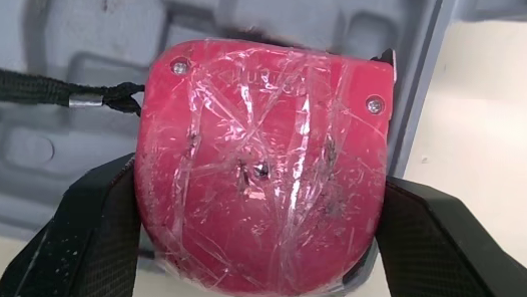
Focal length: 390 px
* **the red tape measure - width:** 5.6 centimetres
